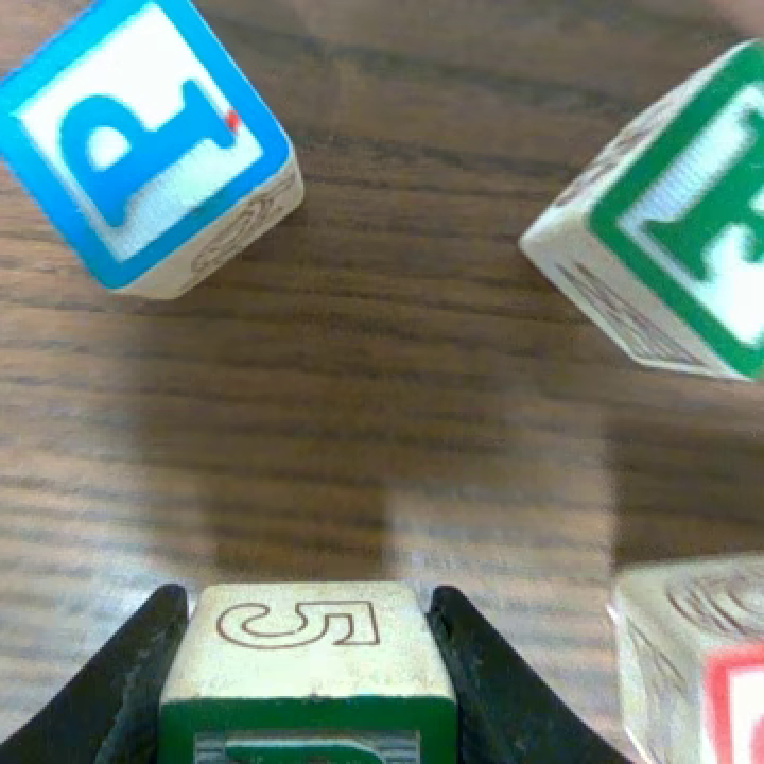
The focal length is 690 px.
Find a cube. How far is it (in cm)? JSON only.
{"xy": [139, 139], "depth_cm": 8.4}
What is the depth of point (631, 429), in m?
0.115
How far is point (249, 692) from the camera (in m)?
0.069
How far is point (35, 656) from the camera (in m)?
0.123
